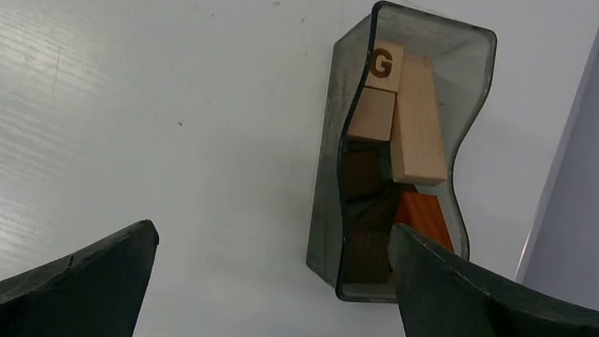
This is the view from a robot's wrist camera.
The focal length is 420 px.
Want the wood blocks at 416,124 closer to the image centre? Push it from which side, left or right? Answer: right
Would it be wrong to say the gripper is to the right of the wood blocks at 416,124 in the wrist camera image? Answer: yes
